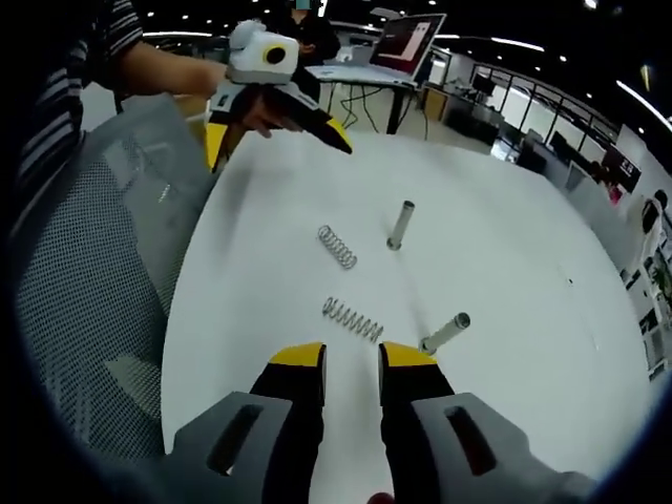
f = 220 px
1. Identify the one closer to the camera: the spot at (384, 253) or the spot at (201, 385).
The spot at (201, 385)
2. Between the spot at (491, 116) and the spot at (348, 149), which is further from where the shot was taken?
The spot at (491, 116)
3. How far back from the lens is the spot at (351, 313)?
18.2cm
